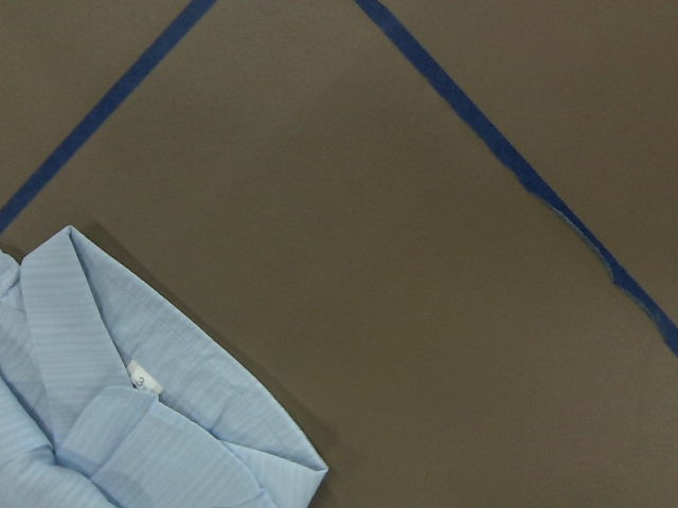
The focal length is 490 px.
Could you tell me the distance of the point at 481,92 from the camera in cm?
25.2

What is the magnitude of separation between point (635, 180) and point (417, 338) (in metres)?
0.136

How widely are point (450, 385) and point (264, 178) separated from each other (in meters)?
0.152

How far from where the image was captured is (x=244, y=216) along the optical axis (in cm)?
26.9

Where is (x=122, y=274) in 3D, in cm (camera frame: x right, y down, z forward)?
(-12.3, 1.3, 27.7)

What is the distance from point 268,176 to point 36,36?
0.153 metres

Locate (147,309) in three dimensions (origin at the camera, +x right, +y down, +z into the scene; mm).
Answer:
(-109, 32, 277)

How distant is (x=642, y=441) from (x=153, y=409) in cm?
26.5

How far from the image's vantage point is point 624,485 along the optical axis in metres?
0.260

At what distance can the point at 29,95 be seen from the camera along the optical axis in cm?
27.5

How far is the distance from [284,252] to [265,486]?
12.9 centimetres

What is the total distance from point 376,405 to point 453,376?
0.045m

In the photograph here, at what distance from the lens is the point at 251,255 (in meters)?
0.271

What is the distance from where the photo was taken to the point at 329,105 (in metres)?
0.261

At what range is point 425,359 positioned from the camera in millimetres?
266

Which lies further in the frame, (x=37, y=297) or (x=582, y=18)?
(x=37, y=297)

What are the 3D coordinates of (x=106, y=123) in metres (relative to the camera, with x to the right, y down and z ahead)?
(-0.130, -0.072, 0.272)

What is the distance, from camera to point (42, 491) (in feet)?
0.900

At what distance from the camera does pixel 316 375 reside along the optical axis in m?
0.273

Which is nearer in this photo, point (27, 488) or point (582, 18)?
point (582, 18)
